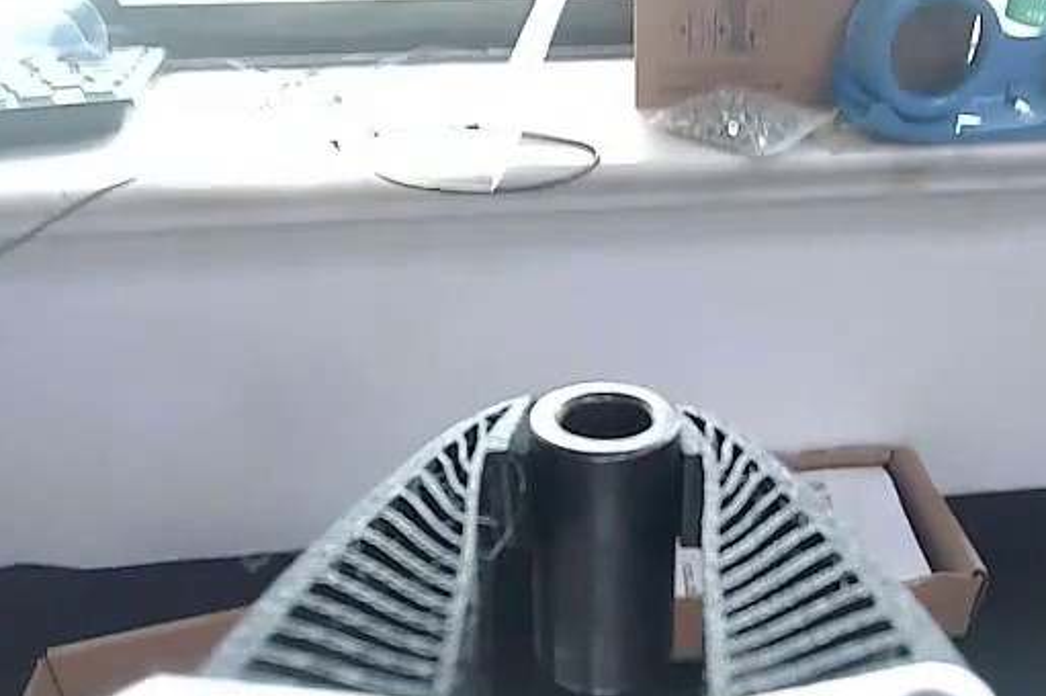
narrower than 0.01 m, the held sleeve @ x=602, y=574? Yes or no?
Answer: No.
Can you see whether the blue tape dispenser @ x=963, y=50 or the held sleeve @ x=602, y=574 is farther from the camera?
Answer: blue tape dispenser
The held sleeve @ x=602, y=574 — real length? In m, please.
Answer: 0.044
